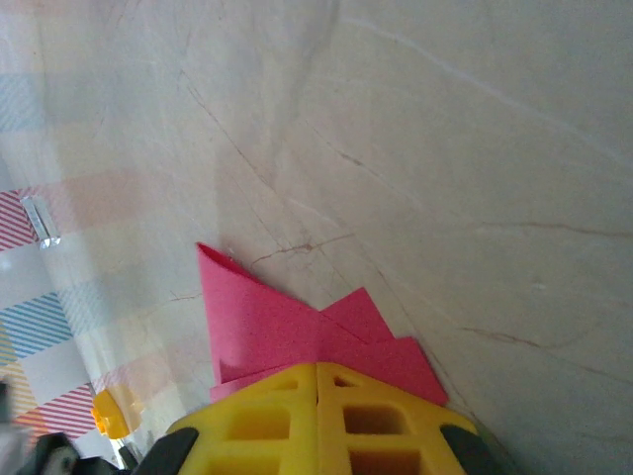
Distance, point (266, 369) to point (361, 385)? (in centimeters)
3.7 centimeters
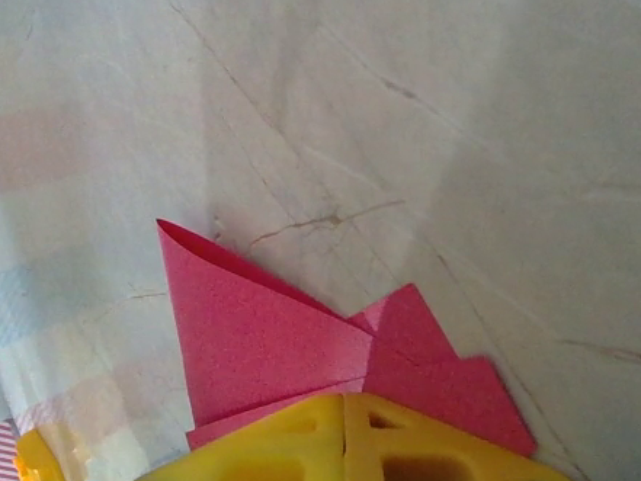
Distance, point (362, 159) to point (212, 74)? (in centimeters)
3.5 centimeters
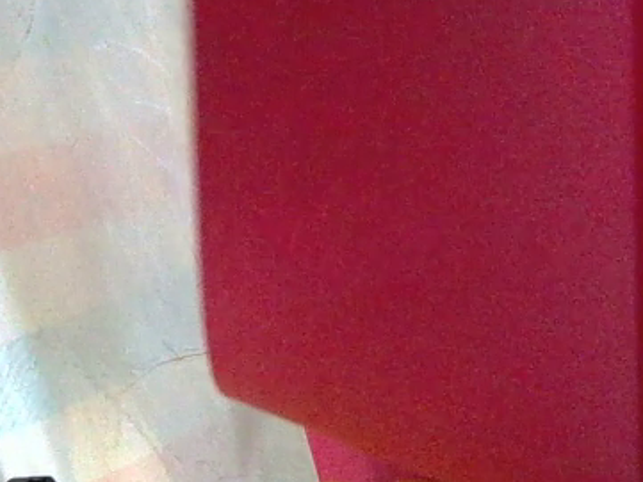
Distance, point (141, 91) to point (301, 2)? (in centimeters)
5.7 centimeters
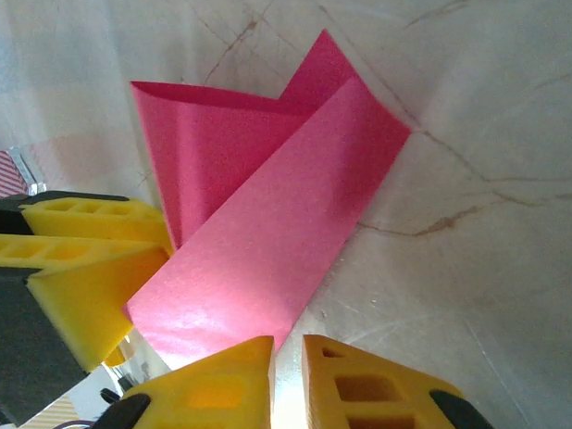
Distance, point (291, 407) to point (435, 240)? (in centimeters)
9.8 centimeters
